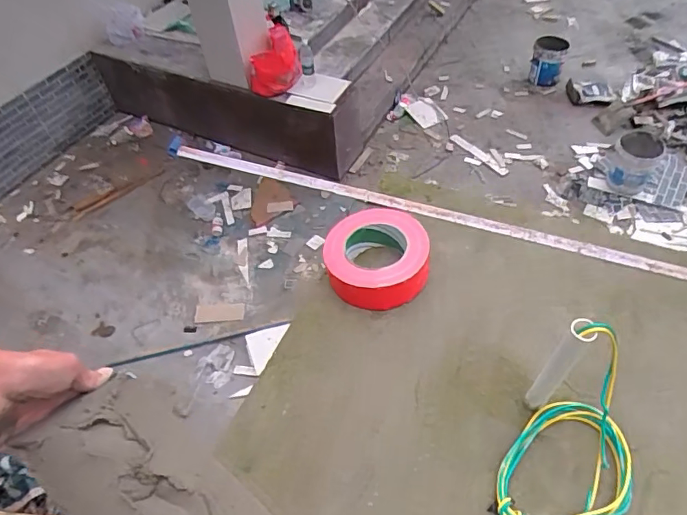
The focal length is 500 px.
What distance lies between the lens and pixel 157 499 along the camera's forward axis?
464mm

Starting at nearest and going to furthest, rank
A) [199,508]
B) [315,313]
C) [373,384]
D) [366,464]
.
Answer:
[199,508] → [366,464] → [373,384] → [315,313]

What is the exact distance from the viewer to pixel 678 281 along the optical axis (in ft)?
2.014

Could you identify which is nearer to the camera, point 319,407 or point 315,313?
point 319,407

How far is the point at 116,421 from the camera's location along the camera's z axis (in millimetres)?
502

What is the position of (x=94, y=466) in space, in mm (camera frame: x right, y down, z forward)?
(-220, 187, 463)

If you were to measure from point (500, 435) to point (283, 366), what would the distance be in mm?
249

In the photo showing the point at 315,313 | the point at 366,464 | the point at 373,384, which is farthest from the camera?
the point at 315,313

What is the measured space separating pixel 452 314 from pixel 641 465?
245mm

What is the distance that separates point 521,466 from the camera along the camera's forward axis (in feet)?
1.618

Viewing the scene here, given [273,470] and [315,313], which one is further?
[315,313]

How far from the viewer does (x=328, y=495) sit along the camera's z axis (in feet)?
1.617

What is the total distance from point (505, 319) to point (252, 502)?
1.112 ft

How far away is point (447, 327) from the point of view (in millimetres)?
589

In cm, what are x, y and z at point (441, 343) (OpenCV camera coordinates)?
(11.4, 10.1, 57.9)

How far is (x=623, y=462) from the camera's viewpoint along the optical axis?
1.542 feet

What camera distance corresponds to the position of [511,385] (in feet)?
1.787

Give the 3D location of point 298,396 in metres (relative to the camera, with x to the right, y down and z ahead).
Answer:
(-0.048, 0.154, 0.559)

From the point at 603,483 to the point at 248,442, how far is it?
35.3cm

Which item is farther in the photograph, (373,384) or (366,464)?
(373,384)

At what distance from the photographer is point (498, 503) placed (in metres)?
0.464

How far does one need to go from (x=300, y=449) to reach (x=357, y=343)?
133 millimetres

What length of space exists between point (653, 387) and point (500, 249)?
24.2cm
